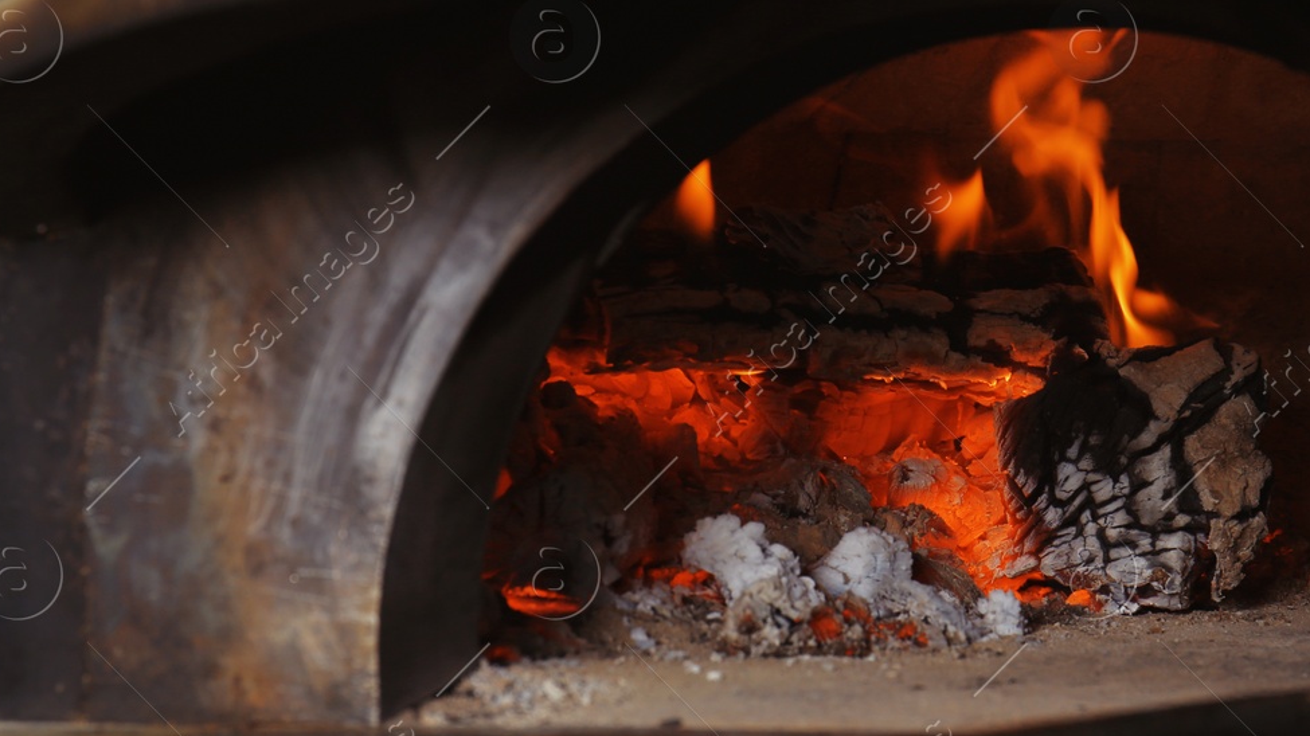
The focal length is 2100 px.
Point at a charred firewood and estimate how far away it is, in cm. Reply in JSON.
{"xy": [837, 302], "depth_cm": 97.6}
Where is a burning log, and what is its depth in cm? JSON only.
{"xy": [1141, 474], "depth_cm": 99.3}
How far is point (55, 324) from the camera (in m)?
0.778
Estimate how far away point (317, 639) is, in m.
0.744
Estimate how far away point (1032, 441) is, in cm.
100.6
